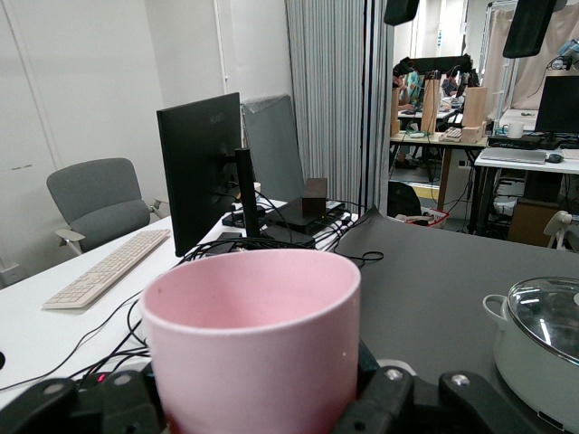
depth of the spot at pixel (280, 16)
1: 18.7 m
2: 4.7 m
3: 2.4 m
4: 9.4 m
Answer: 3: 2.4 m
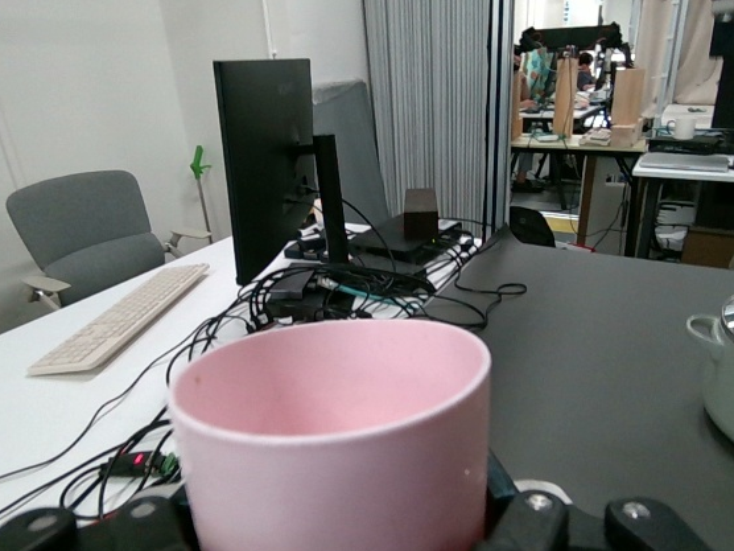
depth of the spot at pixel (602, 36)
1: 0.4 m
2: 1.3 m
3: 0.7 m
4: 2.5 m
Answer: 4: 2.5 m
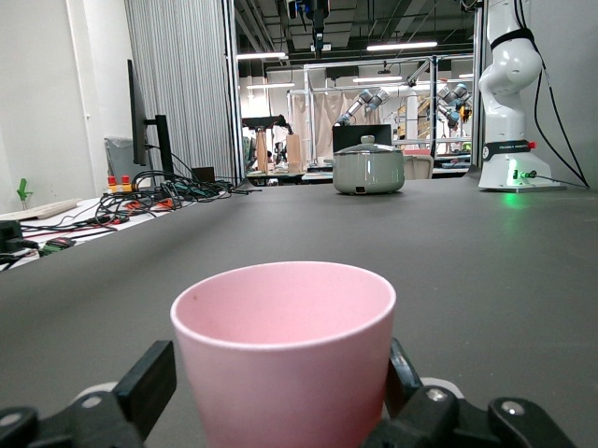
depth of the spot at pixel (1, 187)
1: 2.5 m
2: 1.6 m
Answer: 1: 2.5 m
